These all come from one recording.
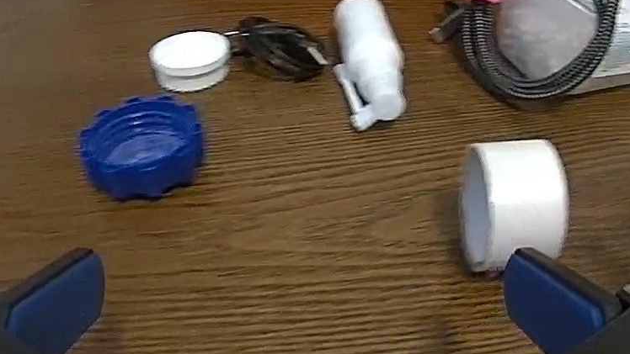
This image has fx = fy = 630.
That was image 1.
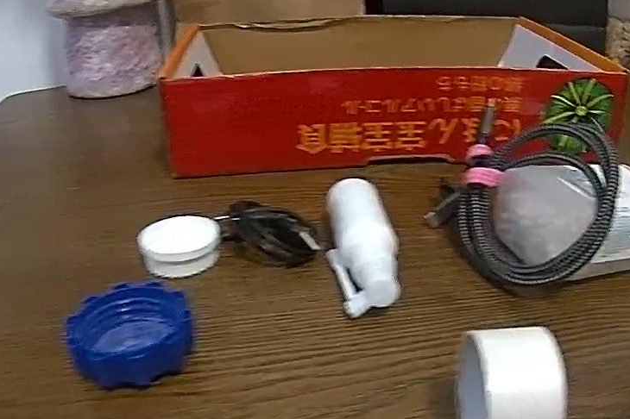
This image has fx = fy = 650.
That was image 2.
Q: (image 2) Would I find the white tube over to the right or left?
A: right
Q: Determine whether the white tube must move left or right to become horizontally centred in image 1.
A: left
